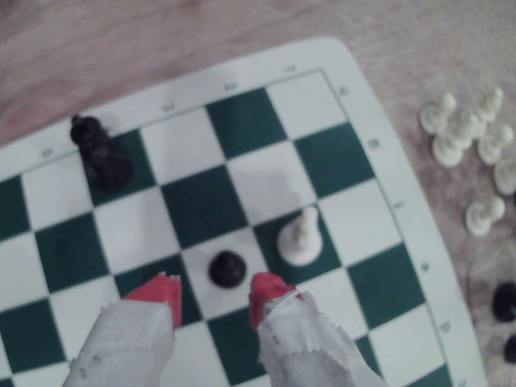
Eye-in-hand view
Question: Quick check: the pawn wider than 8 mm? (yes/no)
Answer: yes

